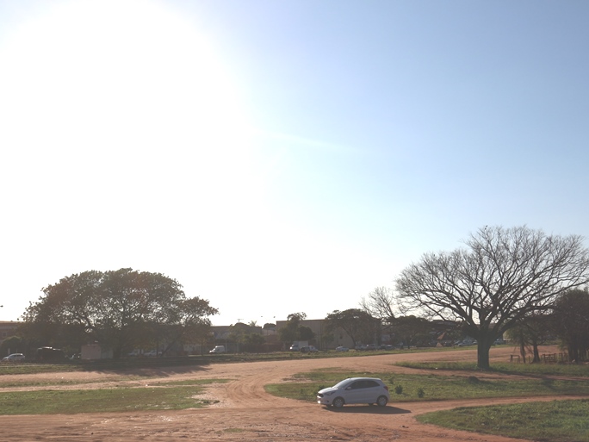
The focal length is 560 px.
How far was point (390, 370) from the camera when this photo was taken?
56.5 m

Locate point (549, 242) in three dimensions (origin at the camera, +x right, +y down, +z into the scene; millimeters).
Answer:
(24858, 2102, 53825)

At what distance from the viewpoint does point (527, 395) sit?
3341 cm

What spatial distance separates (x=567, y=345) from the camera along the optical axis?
6422 centimetres

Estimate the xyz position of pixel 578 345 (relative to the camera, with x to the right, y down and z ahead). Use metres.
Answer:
(32.08, 14.12, 62.46)

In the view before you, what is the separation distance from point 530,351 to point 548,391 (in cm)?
4183

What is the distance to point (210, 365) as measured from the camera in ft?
237

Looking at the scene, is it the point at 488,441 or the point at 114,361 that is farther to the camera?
the point at 114,361

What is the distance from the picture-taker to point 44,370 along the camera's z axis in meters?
63.3

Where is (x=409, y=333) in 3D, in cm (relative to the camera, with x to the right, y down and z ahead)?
(1207, 1175, 5818)

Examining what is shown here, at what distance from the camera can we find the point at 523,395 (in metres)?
33.4

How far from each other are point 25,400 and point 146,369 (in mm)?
33275

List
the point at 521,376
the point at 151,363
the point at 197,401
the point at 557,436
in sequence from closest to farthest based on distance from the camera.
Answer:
1. the point at 557,436
2. the point at 197,401
3. the point at 521,376
4. the point at 151,363

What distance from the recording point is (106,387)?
43819 mm

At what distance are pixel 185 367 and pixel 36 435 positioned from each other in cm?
4847

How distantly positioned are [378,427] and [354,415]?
161 inches

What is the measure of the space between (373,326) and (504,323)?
705 inches

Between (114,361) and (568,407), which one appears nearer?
(568,407)

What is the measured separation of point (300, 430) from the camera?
71.0 ft

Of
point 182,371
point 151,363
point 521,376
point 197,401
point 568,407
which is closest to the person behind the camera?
point 568,407

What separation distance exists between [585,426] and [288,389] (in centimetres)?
2237

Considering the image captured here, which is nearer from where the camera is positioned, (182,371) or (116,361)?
(182,371)

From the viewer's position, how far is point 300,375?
2068 inches
